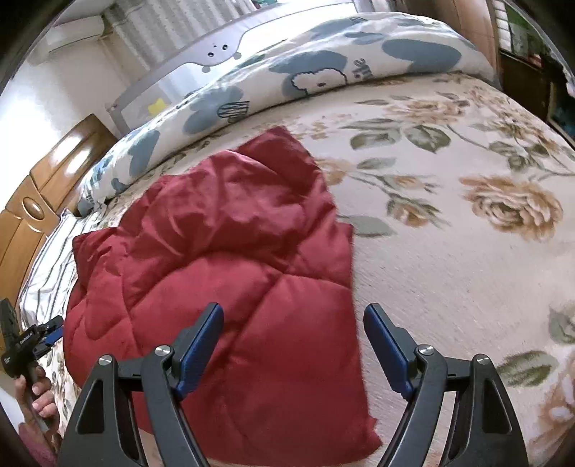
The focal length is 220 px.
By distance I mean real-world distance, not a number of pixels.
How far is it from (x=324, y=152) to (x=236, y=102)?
1.319ft

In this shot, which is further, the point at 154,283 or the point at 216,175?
the point at 216,175

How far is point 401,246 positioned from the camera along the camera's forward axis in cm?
20.3

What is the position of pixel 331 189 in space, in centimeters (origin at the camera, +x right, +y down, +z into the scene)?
(5.2, -7.6, 28.5)

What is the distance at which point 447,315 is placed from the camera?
146mm

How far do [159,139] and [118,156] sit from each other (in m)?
0.34

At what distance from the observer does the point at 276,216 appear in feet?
0.57

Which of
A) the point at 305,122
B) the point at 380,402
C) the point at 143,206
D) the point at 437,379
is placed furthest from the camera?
the point at 305,122

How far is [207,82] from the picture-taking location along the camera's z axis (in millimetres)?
1022

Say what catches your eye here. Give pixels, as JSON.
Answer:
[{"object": "wooden headboard", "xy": [40, 187]}]

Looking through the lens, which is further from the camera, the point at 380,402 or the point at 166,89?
the point at 166,89

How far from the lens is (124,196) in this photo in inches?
27.39

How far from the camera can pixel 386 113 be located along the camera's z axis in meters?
0.36

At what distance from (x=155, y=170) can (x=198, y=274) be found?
752 mm

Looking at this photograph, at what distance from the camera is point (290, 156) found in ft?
0.66

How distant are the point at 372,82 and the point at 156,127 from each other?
0.76 m

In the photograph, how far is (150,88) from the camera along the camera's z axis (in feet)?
3.16

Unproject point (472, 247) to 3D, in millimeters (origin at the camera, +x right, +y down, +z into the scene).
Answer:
(182, 1, 168)
